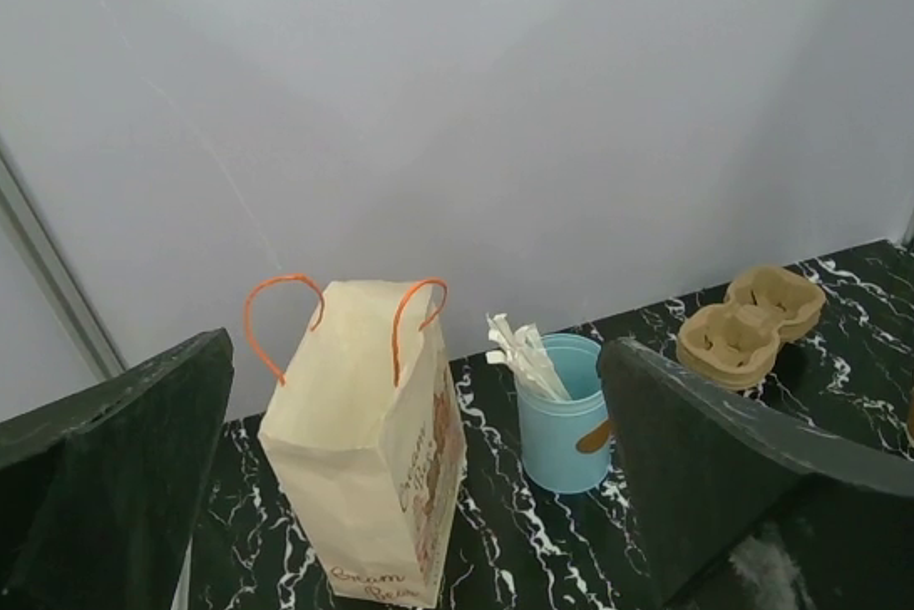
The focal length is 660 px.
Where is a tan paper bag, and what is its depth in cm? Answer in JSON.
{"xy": [389, 495], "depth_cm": 55.5}
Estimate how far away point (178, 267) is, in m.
0.767
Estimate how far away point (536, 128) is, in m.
0.778
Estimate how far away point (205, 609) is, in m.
0.706
